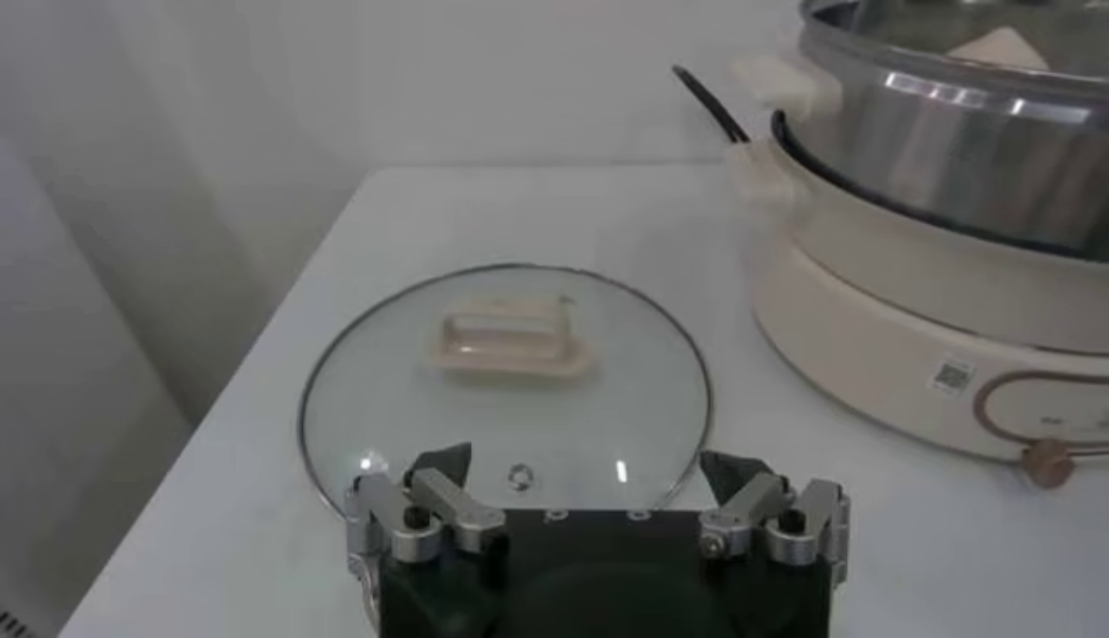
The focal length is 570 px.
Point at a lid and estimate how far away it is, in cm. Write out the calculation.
Pixel: (506, 408)
Opposite edges: (304, 392), (710, 383)
Size in the image = √((710 − 304)² + (392 − 383)²) = 406 px
Real size ≈ 28.6 cm
Depth = focal length × real size ÷ size in the image = 570 × 28.6 ÷ 406 = 40.2 cm
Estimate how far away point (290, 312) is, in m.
0.483
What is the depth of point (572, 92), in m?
0.632
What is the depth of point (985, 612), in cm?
28.0
